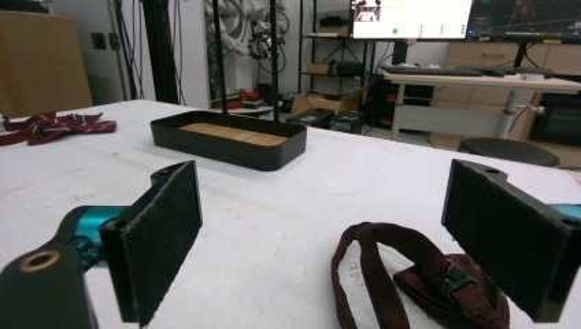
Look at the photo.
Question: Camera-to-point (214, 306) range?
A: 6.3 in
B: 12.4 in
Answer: A

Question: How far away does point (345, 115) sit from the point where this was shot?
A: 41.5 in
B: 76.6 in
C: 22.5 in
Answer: B

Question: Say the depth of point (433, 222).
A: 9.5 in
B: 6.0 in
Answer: A

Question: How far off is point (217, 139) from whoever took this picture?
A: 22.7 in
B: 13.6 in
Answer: B

